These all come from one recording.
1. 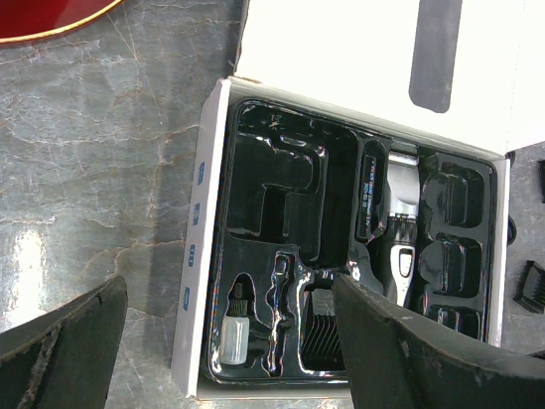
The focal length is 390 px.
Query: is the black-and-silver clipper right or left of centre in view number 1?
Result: right
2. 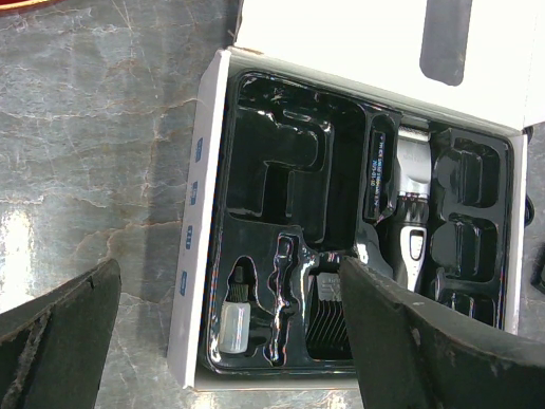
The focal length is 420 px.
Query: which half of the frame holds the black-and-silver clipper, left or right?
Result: right
